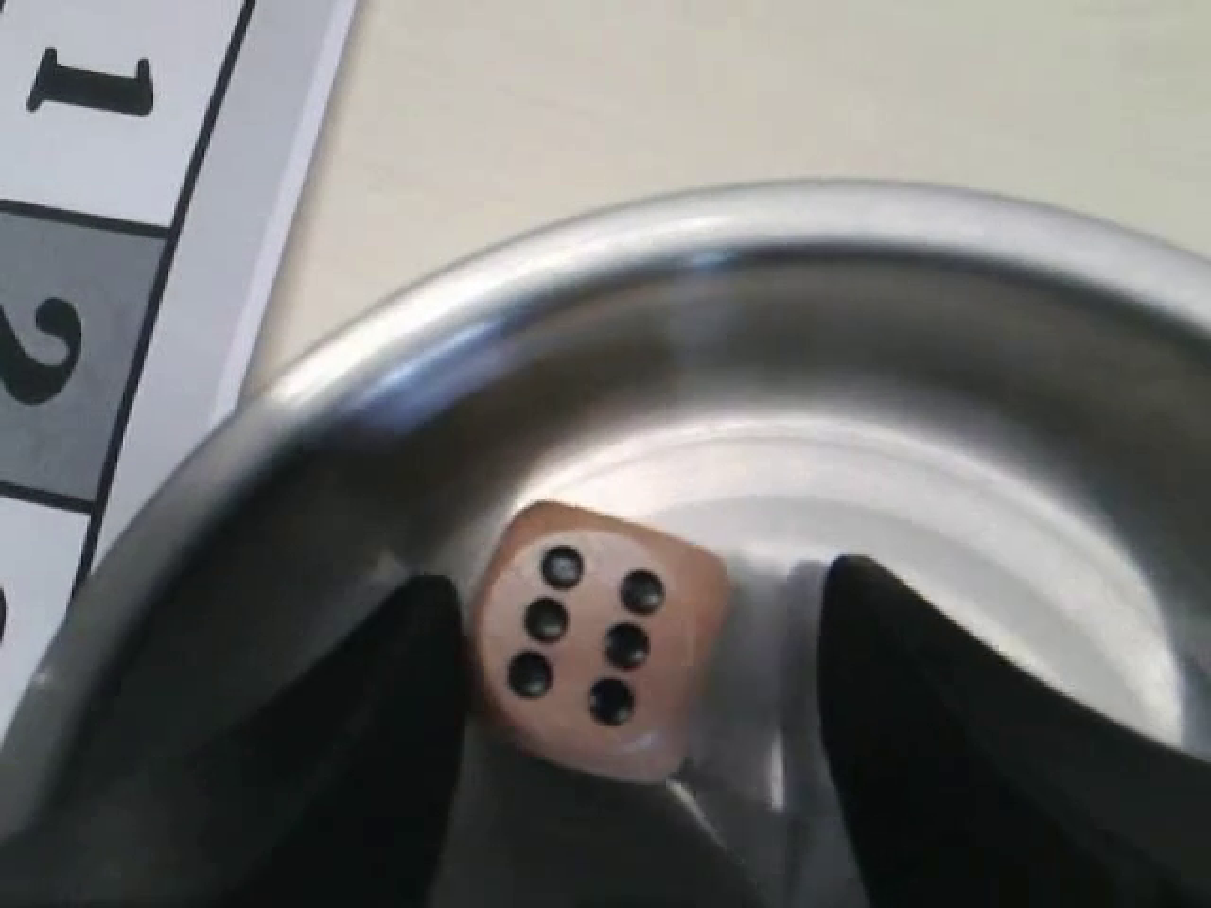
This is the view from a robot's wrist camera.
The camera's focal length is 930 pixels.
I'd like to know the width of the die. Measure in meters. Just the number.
0.028

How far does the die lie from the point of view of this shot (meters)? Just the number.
0.111

